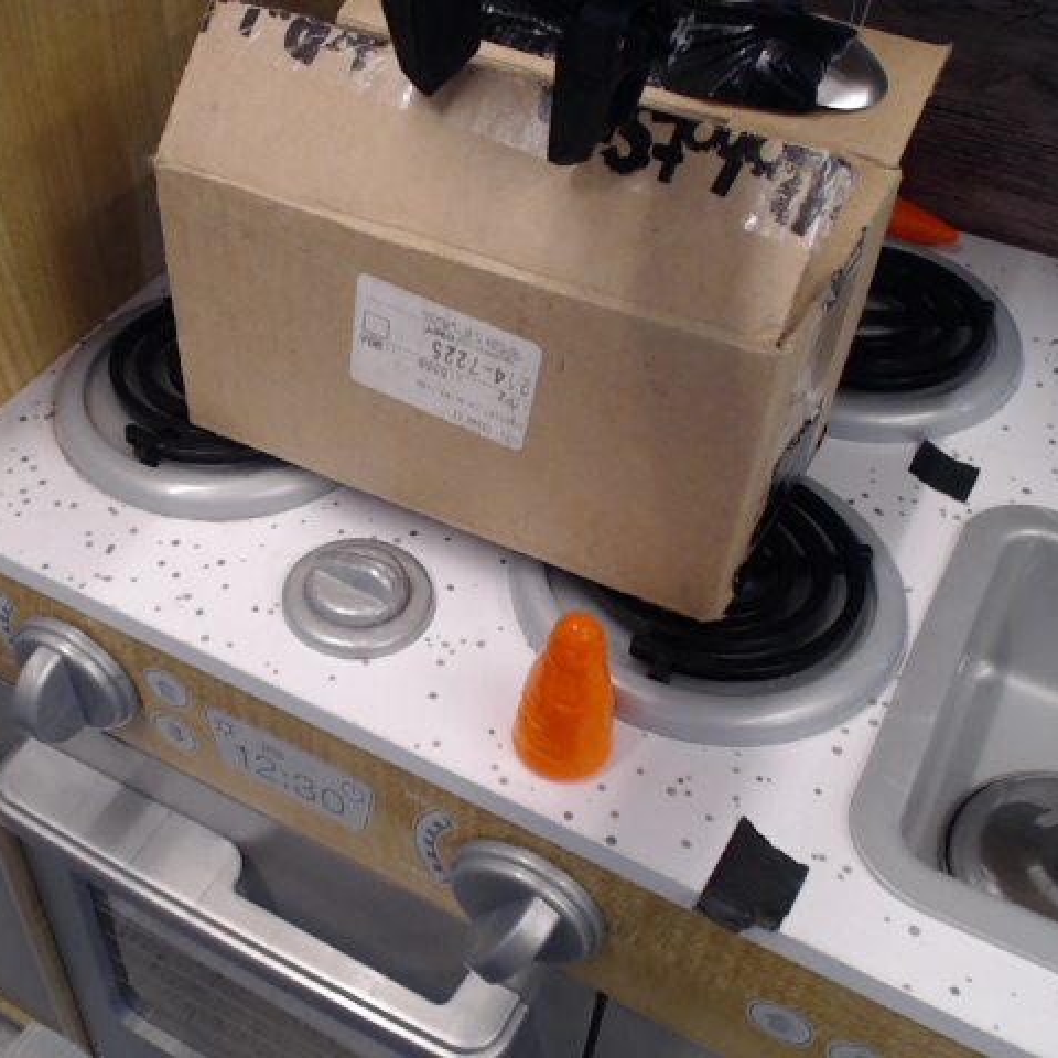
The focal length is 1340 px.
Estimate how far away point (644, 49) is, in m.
0.336
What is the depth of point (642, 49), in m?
0.336
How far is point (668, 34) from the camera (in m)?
0.328
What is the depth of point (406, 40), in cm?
38.0
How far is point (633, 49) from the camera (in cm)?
33.8
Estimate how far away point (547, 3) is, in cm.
34.6
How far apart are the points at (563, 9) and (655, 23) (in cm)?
2.7
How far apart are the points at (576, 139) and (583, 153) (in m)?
0.004
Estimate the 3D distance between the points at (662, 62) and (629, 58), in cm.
1.1
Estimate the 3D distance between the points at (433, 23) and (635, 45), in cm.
6.8
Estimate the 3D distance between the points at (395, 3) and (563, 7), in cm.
5.2
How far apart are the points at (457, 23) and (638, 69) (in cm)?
5.8
